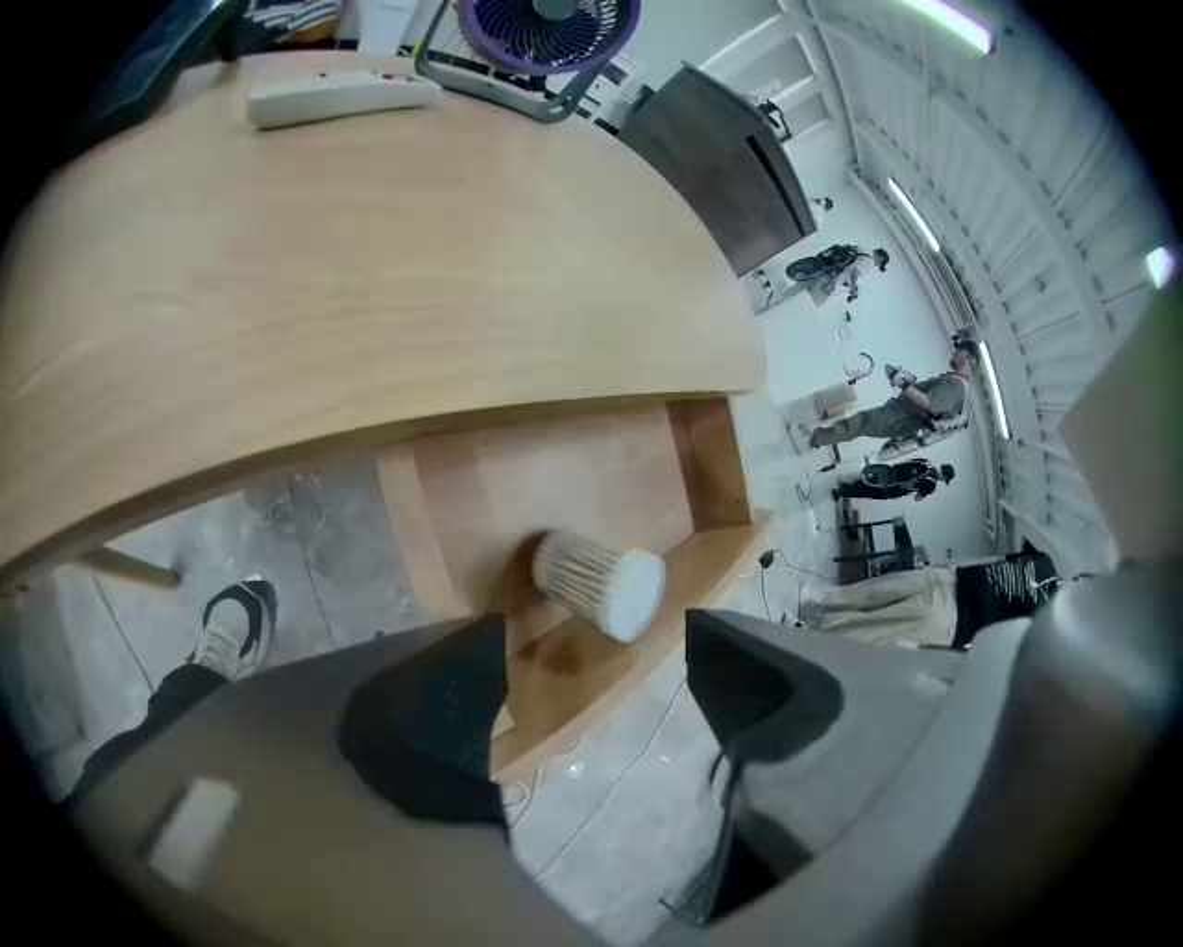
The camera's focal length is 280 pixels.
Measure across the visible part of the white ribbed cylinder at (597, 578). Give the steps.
True size ≈ 4.1 cm
Endpoints: (581, 616), (610, 550)
Size in pixels = √((610 − 581)² + (616 − 550)²) = 72 px
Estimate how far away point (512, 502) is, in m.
0.193
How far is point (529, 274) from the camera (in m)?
0.105
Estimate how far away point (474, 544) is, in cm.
17.1
